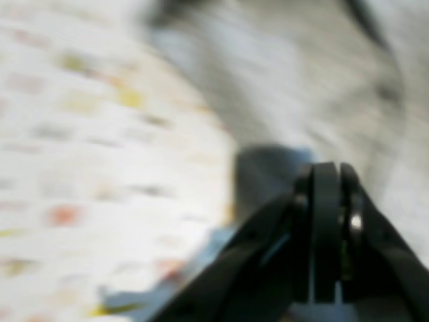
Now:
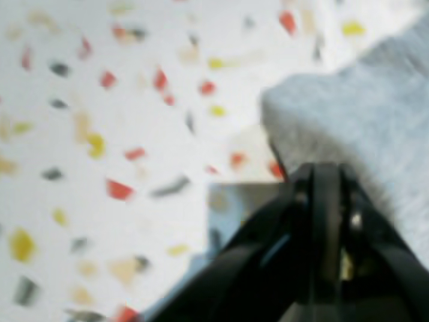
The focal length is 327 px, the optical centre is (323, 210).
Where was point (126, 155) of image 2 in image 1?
out of view
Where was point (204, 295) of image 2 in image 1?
on the gripper
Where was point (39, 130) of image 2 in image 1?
out of view
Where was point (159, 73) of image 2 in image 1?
out of view
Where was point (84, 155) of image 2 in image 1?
out of view
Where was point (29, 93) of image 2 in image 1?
out of view
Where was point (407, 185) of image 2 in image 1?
out of view
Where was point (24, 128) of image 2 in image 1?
out of view
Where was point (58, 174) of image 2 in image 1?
out of view
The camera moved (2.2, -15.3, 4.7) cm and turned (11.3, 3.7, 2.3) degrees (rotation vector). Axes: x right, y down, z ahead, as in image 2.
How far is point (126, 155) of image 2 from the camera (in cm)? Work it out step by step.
Match in image 1: out of view, so can't triangulate
Depth by eye ≈ 15.3 cm
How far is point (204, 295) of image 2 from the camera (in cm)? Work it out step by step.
Match in image 1: it moves with the camera, so can't triangulate
Depth by eye ≈ 6.7 cm
